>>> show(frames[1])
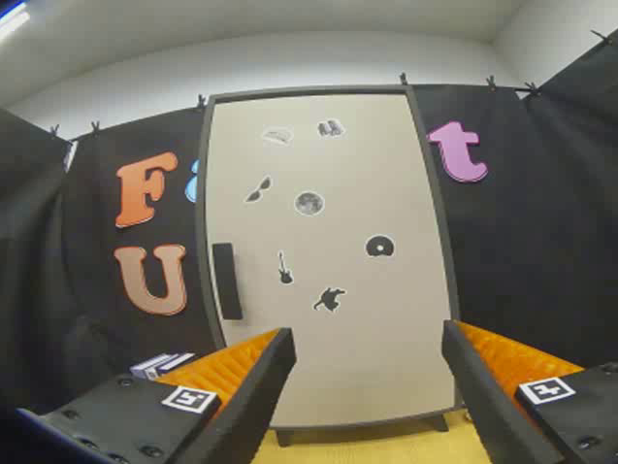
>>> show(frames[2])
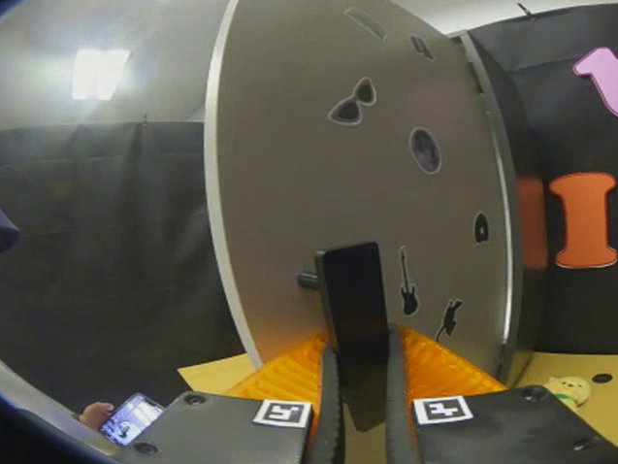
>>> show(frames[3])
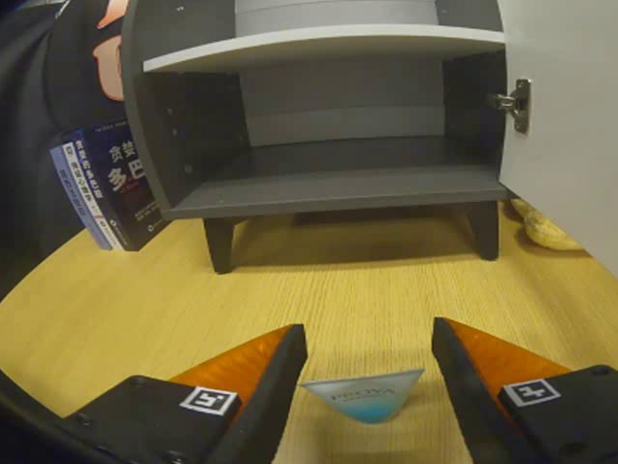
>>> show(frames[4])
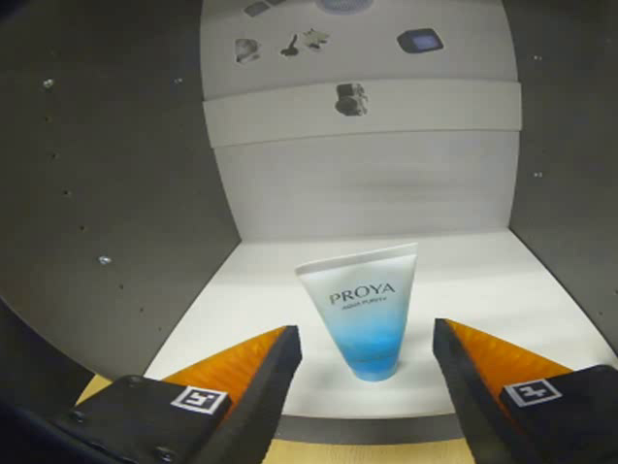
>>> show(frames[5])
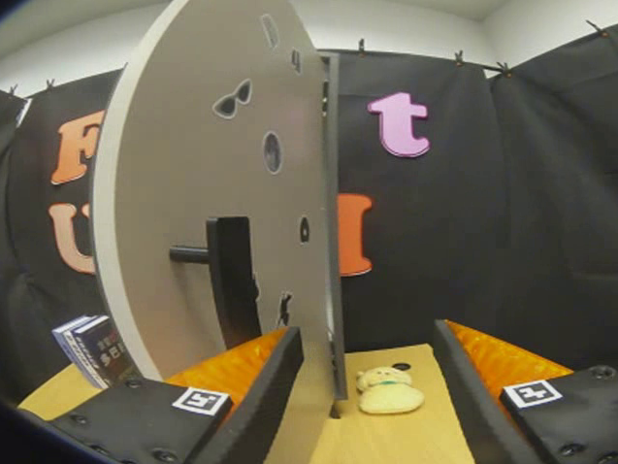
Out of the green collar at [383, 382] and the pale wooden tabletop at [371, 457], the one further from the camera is the green collar.
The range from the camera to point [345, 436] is 51.3 cm.
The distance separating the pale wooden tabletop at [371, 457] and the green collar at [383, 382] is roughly 22.9 cm.
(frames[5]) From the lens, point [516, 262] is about 84.9 cm away.
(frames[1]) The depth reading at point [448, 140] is 98.3 cm.
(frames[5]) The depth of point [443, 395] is 62.2 cm.
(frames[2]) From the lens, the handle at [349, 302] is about 11.3 cm away.
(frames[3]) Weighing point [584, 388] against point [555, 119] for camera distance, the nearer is point [584, 388].
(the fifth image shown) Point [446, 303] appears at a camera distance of 89.4 cm.
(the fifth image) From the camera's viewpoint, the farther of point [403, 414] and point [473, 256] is point [473, 256].
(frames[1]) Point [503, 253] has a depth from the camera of 92.6 cm.
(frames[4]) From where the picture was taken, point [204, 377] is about 10.3 cm away.
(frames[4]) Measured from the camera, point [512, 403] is 6.5 cm away.
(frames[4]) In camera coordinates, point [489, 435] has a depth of 6.0 cm.
